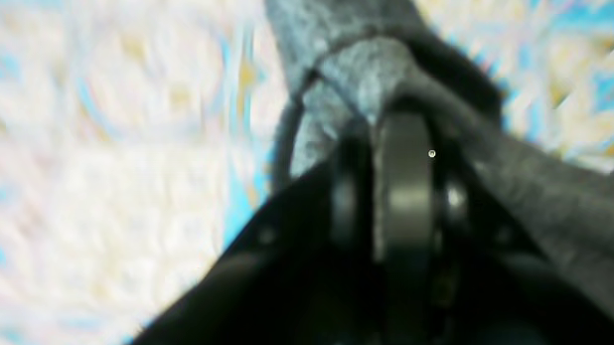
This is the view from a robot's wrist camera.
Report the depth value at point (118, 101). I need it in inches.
13.9 inches.
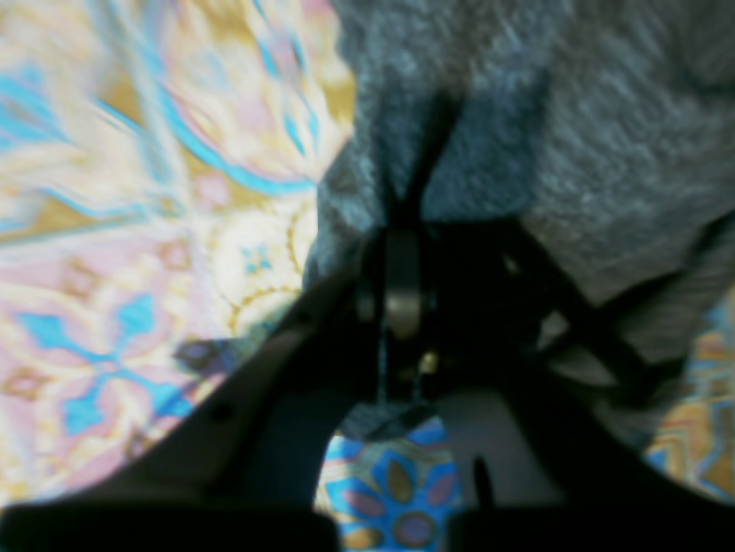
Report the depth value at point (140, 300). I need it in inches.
6.2 inches.
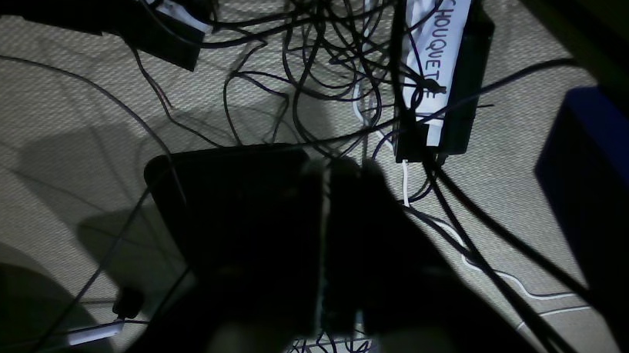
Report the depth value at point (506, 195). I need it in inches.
24.2 inches.
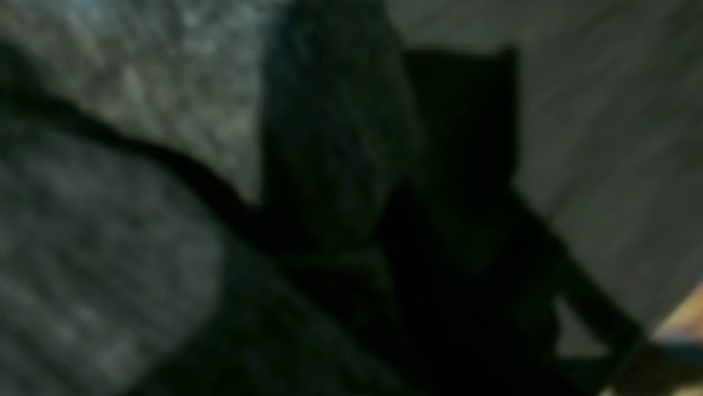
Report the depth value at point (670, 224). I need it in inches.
7.1 inches.
